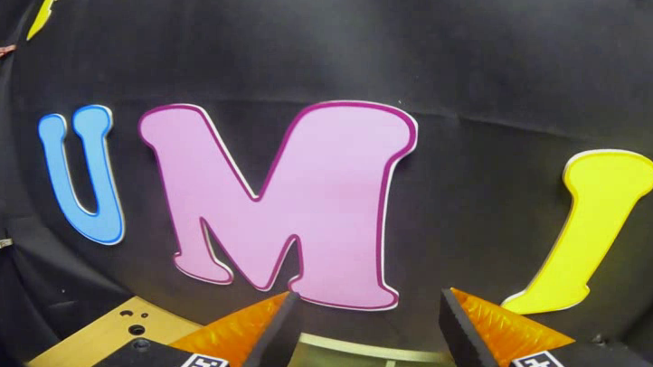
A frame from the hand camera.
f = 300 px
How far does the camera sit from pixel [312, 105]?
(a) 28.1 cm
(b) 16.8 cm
a
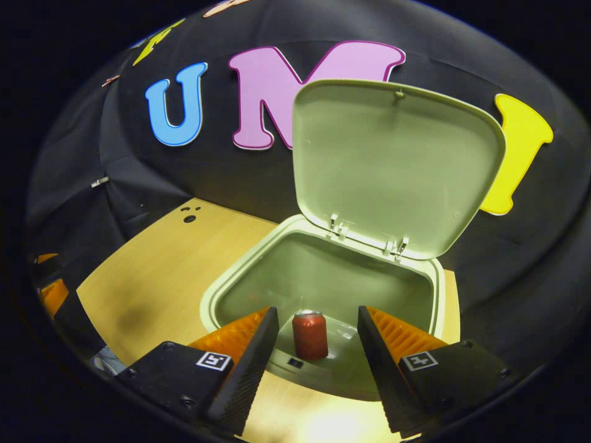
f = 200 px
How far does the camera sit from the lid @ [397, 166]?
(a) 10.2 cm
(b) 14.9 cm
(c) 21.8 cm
b
